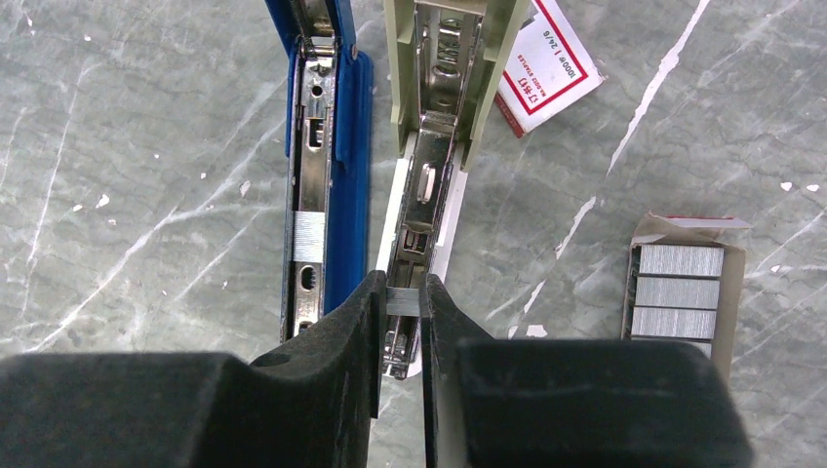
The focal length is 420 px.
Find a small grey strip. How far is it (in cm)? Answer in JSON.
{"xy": [308, 219], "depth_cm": 16.0}
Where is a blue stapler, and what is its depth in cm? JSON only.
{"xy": [332, 68], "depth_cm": 15.5}
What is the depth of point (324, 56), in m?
0.155
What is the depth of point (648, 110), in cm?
17.8
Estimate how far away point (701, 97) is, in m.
0.176
